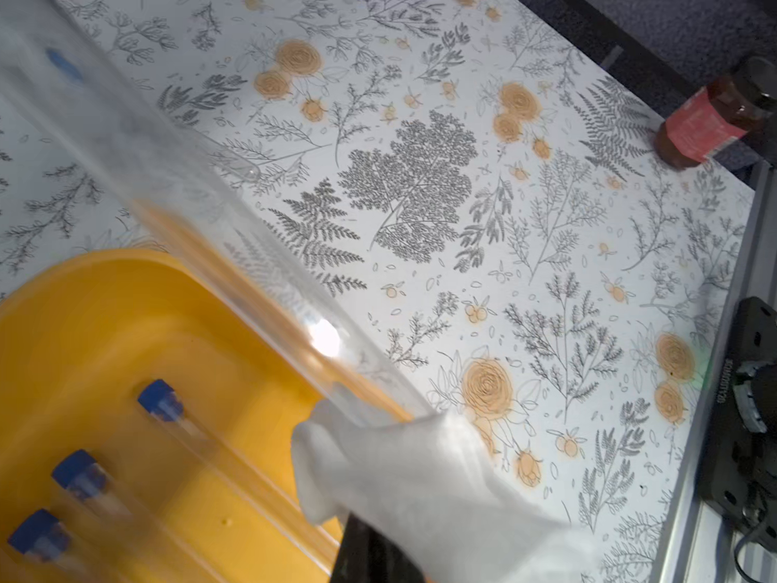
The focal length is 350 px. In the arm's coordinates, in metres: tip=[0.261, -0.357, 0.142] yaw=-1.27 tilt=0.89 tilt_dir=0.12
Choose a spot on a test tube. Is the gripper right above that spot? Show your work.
Test tube: pixel (173, 562)
Going straight down, the gripper lands at: (325, 485)
Offset right in the image ≈ -0.075 m
Offset up in the image ≈ -0.031 m
Image right, in the arm's axes = (cos(yaw), sin(yaw)) = (cos(-1.27), sin(-1.27)) = (0.296, -0.955)
Image up, in the arm's axes = (-sin(yaw), cos(yaw)) = (0.955, 0.296)
Move = offset right · image right + offset up · image up = -0.075 · (0.296, -0.955) + (-0.031) · (0.955, 0.296) = (-0.052, 0.062) m
Target = tip + move = (0.261, -0.357) + (-0.052, 0.062) = (0.209, -0.295) m
Length of the move = √((-0.052)² + 0.062²) = 0.081 m
Lined up (within 0.02 m)? 0.081 ≥ 0.02, so no
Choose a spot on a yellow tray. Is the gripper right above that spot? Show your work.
Yellow tray: pixel (25, 394)
Going straight down, the gripper lands at: (325, 485)
Offset right in the image ≈ -0.147 m
Offset up in the image ≈ 0.039 m
Image right, in the arm's axes = (cos(yaw), sin(yaw)) = (cos(-1.27), sin(-1.27)) = (0.296, -0.955)
Image up, in the arm's axes = (-sin(yaw), cos(yaw)) = (0.955, 0.296)
Move = offset right · image right + offset up · image up = -0.147 · (0.296, -0.955) + 0.039 · (0.955, 0.296) = (-0.006, 0.152) m
Target = tip + move = (0.261, -0.357) + (-0.006, 0.152) = (0.255, -0.205) m
Length of the move = √((-0.006)² + 0.152²) = 0.152 m
Lined up (within 0.02 m)? 0.152 ≥ 0.02, so no
